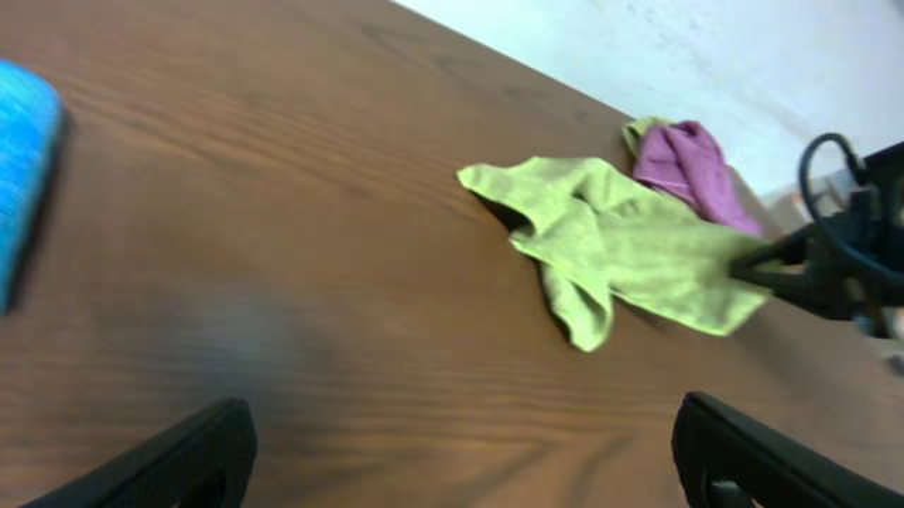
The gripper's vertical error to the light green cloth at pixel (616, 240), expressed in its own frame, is 10.4 cm down.
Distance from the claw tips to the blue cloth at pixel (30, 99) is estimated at 24.5 cm.
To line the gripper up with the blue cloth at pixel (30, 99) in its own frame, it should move 19.2 cm to the left and 4.5 cm up.
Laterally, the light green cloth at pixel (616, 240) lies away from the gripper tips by 15.0 cm to the right.
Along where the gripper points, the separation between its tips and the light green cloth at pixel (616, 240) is 32.0 cm.
